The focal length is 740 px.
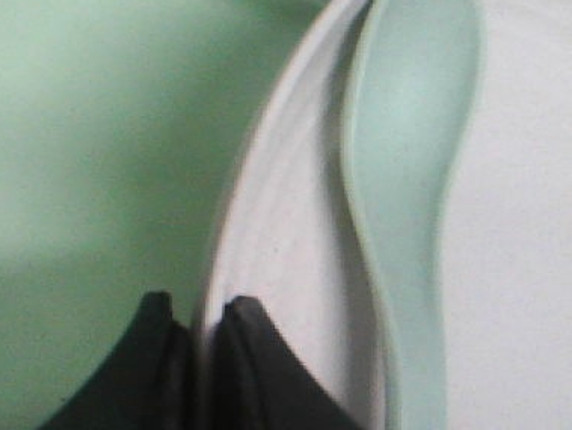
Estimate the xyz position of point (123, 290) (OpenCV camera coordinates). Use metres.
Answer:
(-0.040, 0.019, 0.182)

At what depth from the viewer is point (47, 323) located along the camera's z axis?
0.167 m

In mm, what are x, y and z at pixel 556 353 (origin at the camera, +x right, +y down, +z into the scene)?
(71, 37, 210)

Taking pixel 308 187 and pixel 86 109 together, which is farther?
pixel 86 109

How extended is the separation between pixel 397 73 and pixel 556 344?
0.091 m

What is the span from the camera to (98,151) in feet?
0.607

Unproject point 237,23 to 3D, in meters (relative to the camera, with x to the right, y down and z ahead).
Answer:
(-0.015, -0.060, 0.227)

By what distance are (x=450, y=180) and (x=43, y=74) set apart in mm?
104

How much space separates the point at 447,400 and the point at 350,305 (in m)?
0.039

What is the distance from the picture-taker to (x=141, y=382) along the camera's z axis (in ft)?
0.297

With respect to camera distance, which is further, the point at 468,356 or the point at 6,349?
the point at 468,356

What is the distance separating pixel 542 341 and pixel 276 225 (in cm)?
9.2

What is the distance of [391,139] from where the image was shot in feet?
0.562

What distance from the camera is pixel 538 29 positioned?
7.98 inches

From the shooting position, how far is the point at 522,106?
206 millimetres

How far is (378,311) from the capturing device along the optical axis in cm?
17.2

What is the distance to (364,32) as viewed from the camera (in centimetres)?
15.9

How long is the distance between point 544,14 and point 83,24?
4.76 inches

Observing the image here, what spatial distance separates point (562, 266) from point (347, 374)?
0.079 metres

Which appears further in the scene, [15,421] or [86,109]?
[86,109]

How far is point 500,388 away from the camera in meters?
0.197
